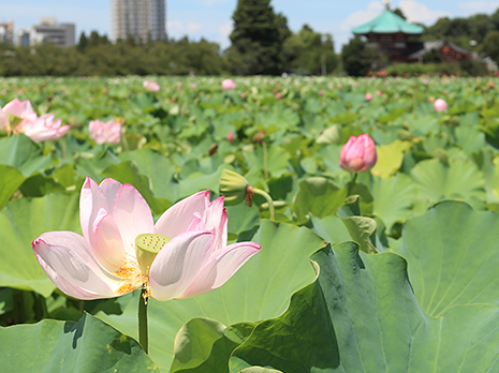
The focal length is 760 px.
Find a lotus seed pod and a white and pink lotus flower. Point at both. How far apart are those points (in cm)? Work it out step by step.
Lotus seed pod: at (148, 249), depth ≈ 79.8 cm
White and pink lotus flower: at (142, 245), depth ≈ 79.8 cm
Offset in the image plane ≈ 0.8 cm
Depth offset = 79.8 - 79.8 = 0.0 cm
Total distance = √(offset in the image plane² + depth offset²) = √(0.8² + 0.0²) = 0.8 cm
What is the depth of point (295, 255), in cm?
82.1
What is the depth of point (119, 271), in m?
0.80
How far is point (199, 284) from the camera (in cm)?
79.6
